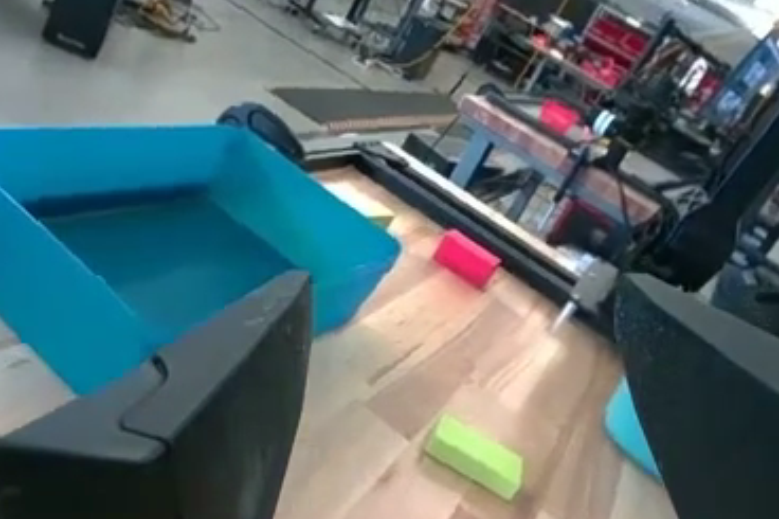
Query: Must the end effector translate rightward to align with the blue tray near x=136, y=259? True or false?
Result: false
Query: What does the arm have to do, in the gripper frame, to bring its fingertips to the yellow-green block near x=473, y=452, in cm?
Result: right: 2.5 cm, down: 24.5 cm and forward: 24.9 cm
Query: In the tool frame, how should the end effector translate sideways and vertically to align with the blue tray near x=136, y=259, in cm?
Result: left: 19.8 cm and down: 14.6 cm
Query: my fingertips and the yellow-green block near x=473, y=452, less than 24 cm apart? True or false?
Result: false
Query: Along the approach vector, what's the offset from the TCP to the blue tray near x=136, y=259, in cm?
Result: 31.7 cm
